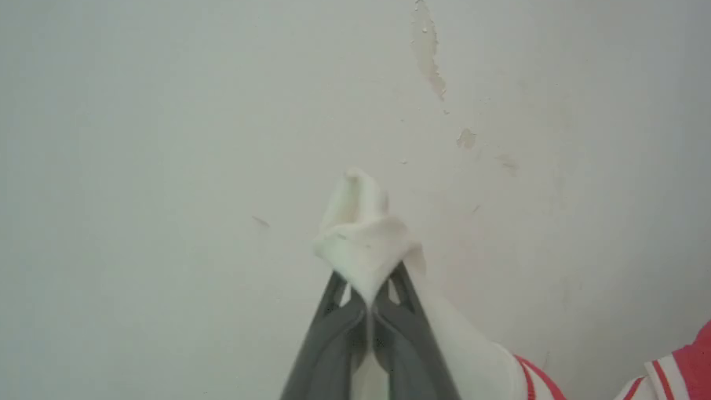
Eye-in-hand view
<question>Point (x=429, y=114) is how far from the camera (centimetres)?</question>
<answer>about 31.6cm</answer>
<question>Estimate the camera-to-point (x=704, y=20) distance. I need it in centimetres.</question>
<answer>about 34.3cm</answer>
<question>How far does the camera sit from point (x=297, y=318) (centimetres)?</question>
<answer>about 32.8cm</answer>
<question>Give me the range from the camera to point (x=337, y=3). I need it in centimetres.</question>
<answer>about 28.5cm</answer>
